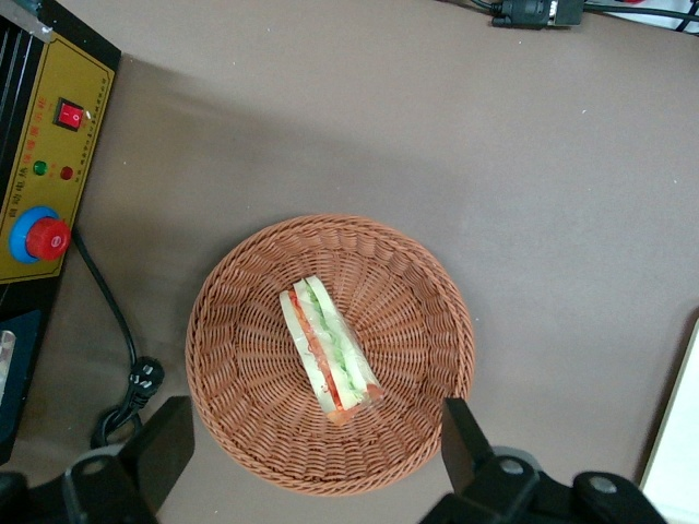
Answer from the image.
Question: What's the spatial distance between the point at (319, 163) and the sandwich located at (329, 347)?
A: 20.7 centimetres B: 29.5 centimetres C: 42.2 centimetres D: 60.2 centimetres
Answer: A: 20.7 centimetres

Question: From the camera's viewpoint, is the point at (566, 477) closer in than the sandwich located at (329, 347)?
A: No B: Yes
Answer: A: No

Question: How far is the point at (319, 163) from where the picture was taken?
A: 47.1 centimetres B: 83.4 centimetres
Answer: A: 47.1 centimetres

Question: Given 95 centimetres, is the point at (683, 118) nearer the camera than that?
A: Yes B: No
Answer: A: Yes

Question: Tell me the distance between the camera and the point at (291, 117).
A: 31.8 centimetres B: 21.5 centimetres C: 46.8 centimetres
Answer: C: 46.8 centimetres

